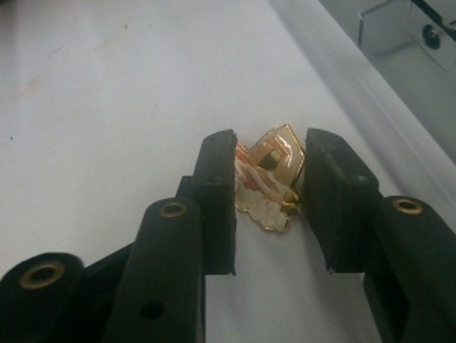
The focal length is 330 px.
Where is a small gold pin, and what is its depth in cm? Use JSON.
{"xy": [271, 178], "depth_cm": 10.5}
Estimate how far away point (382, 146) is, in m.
0.111
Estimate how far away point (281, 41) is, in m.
0.142
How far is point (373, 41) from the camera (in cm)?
11.0
